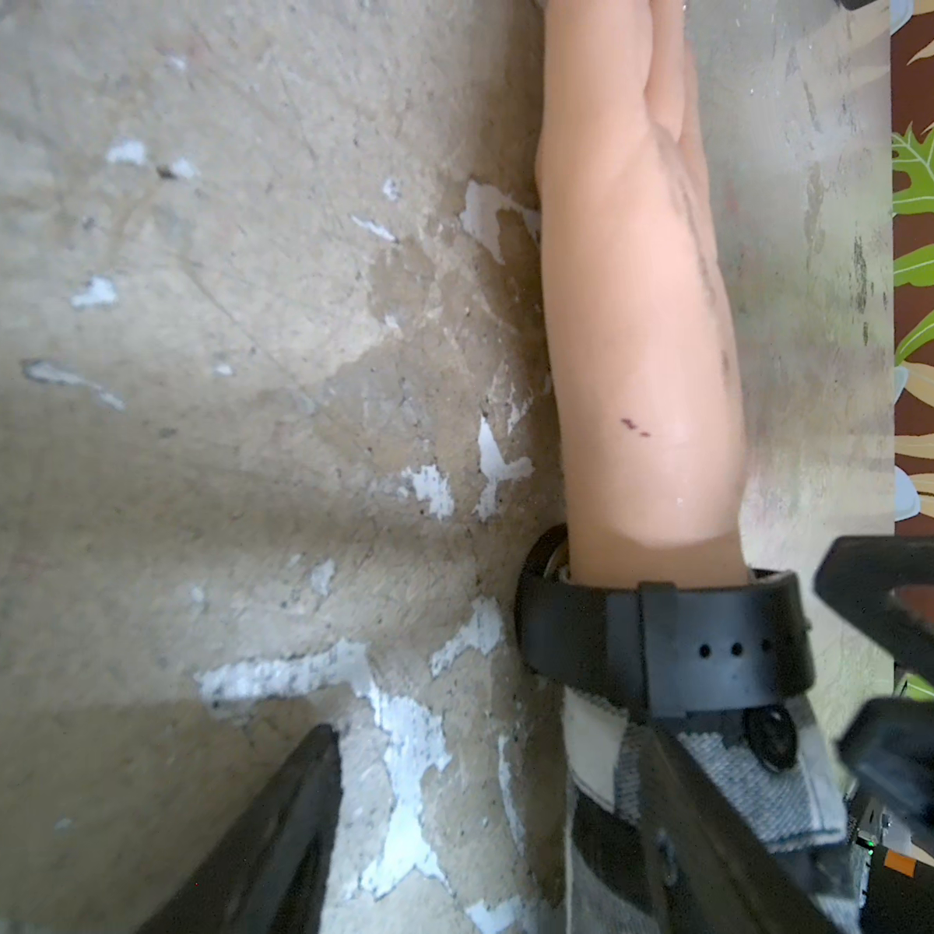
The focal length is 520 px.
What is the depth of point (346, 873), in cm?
10.2
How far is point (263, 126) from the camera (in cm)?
9.0
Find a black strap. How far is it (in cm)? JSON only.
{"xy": [665, 650], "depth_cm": 9.9}
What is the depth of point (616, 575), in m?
0.114
